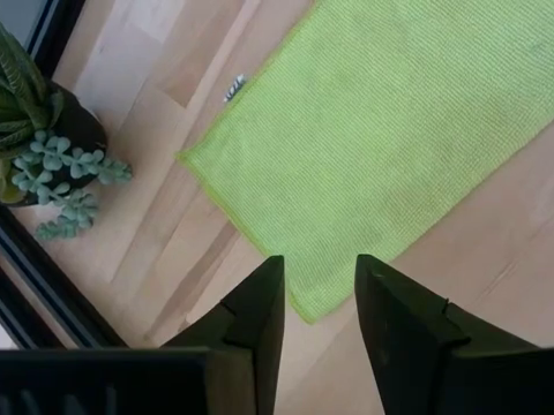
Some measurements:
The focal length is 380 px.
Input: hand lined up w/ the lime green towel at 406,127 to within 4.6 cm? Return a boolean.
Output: False
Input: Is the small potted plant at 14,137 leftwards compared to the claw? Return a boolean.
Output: True
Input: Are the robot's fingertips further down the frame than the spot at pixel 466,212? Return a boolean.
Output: True
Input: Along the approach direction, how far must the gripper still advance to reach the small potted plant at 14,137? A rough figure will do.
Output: 6 in
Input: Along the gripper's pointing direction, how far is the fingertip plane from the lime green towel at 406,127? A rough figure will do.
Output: 5 in
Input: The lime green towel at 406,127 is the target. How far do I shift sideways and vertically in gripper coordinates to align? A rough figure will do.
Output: Right 3 in and up 1 in
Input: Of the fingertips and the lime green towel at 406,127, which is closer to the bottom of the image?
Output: The fingertips
